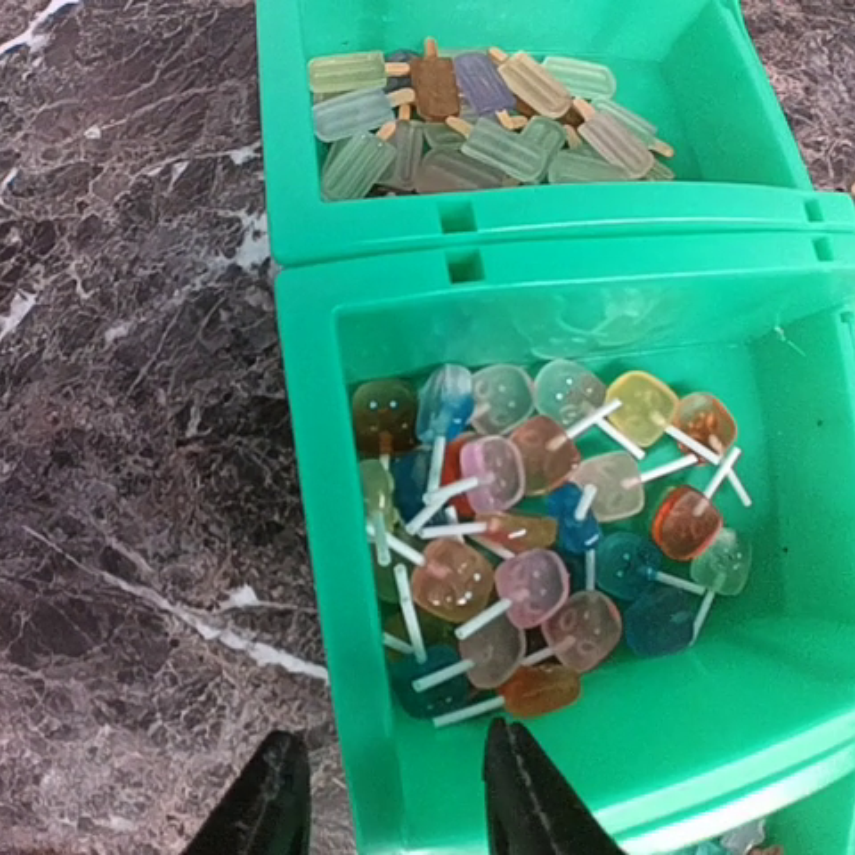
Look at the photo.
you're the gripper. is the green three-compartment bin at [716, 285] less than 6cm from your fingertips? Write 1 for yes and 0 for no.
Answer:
0
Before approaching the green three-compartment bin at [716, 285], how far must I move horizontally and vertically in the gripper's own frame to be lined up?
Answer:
right: 7.1cm; up: 6.7cm
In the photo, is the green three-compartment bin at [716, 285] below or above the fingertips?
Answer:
above
